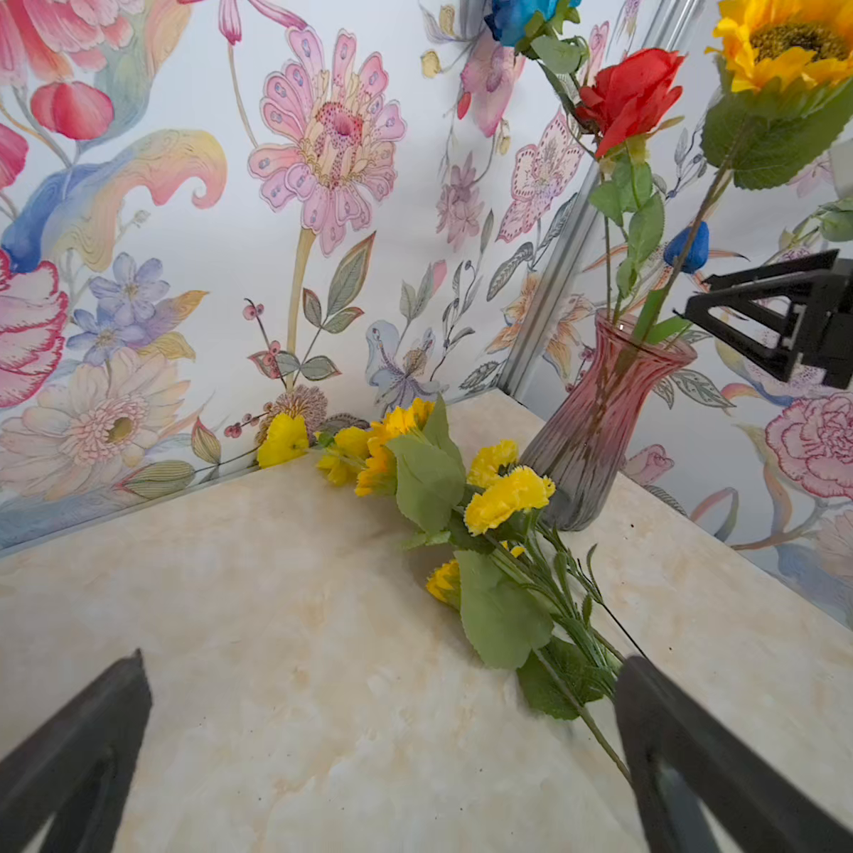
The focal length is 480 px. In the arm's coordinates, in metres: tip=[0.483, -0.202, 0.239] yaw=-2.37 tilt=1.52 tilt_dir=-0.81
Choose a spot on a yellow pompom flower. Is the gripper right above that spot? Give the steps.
Yellow pompom flower: pixel (524, 490)
Going straight down, the gripper lands: below the image
Error right in the image ≈ 0.131 m
Error up in the image ≈ 0.219 m
Image right, in the arm's axes = (cos(yaw), sin(yaw)) = (cos(-2.37), sin(-2.37)) = (-0.717, -0.697)
Image up, in the arm's axes = (-sin(yaw), cos(yaw)) = (0.697, -0.717)
Move = error right × image right + error up × image up = 0.131 × (-0.717, -0.697) + 0.219 × (0.697, -0.717) = (0.059, -0.248) m
Goal = tip + move = (0.483, -0.202) + (0.059, -0.248) = (0.542, -0.450) m
Distance to move = √(0.059² + (-0.248)²) = 0.255 m
Lined up (within 0.02 m)? 0.255 ≥ 0.02, so no
